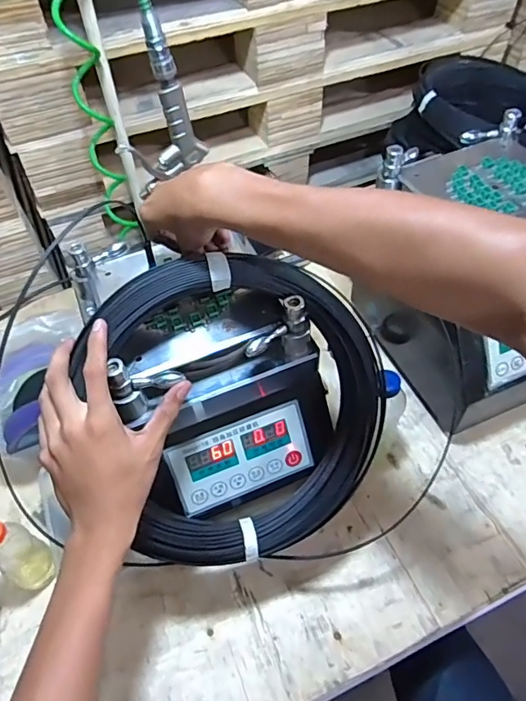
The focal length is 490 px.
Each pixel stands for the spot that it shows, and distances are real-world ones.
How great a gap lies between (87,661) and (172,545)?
0.466 ft

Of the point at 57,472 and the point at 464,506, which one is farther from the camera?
the point at 464,506

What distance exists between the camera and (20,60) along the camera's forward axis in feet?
2.391

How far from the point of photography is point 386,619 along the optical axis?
1.837 ft

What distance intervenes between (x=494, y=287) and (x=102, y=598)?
352 millimetres

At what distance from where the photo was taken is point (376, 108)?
1053 mm

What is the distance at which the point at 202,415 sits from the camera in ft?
2.067

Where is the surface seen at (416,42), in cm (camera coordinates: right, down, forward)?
(31.0, -62.3, 100.4)

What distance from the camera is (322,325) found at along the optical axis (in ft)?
1.610

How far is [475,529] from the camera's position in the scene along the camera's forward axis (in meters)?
0.619

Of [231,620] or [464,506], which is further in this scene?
[464,506]

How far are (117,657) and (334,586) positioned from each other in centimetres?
26.1

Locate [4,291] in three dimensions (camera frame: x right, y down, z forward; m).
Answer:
(-0.528, -0.120, 0.993)

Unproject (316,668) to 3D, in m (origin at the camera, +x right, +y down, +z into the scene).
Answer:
(0.059, 0.348, 0.535)

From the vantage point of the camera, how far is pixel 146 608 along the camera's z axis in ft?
1.895

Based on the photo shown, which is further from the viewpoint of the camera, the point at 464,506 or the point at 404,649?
the point at 464,506

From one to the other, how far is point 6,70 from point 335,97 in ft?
2.449

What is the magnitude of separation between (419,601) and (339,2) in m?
0.953

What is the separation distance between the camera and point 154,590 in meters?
0.585

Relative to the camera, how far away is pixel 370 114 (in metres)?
1.051

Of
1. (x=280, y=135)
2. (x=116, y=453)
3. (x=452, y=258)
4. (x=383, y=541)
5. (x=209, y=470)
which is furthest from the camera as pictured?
(x=280, y=135)

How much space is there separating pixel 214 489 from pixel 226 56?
895 mm

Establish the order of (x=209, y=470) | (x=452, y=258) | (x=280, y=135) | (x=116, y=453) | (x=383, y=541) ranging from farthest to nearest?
(x=280, y=135) > (x=383, y=541) > (x=209, y=470) > (x=116, y=453) > (x=452, y=258)
